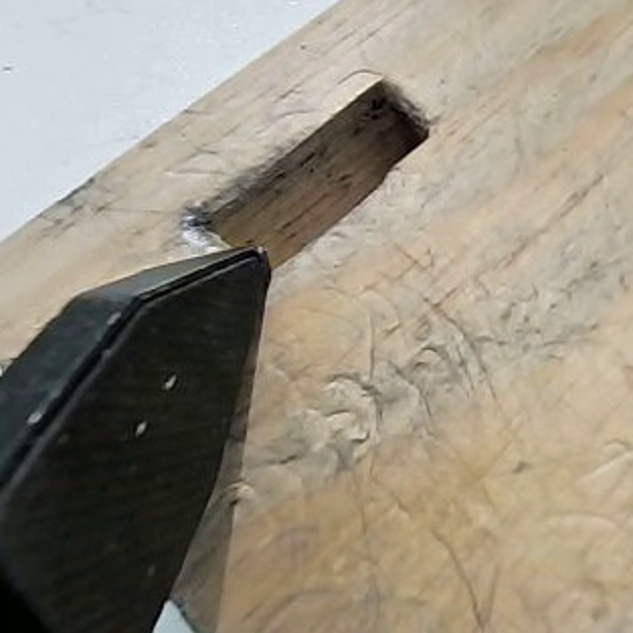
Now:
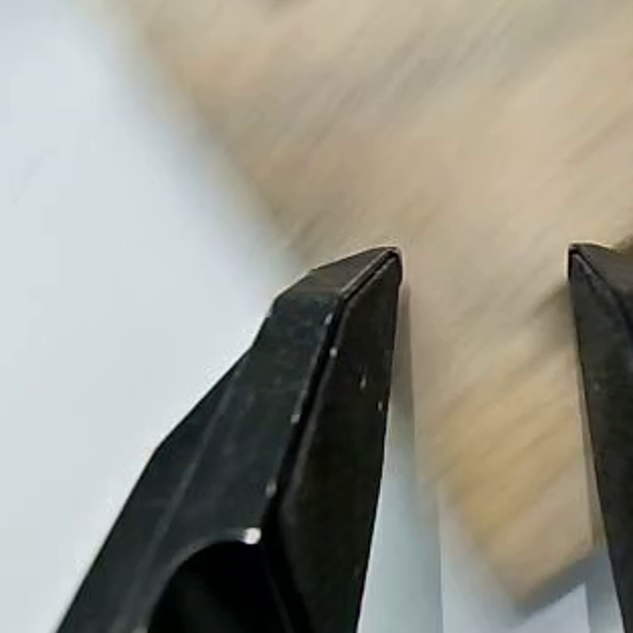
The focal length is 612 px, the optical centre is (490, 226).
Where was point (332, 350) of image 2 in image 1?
on the gripper
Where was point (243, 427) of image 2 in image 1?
on the gripper
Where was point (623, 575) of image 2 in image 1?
on the gripper
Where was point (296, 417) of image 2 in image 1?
on the gripper
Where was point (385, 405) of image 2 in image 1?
on the gripper
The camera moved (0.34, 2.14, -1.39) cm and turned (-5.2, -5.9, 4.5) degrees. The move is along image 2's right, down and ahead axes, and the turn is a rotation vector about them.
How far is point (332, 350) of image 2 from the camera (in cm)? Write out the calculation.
In image 1: it moves with the camera, so can't triangulate
Estimated depth ~ 6.7 cm
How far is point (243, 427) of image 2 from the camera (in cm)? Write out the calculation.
In image 1: it moves with the camera, so can't triangulate
Estimated depth ~ 6.0 cm
